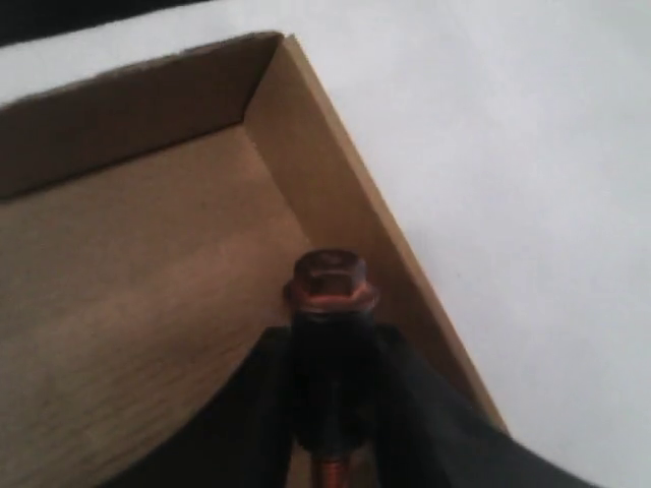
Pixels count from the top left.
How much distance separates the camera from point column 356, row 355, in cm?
10.1 centimeters
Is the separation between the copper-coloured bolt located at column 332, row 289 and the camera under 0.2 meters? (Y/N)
Y
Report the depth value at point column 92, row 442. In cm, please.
14.2 centimeters
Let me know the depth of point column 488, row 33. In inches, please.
9.3 inches
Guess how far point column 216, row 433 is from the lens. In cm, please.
7.4 centimeters
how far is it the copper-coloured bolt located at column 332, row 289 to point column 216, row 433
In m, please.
0.036 meters
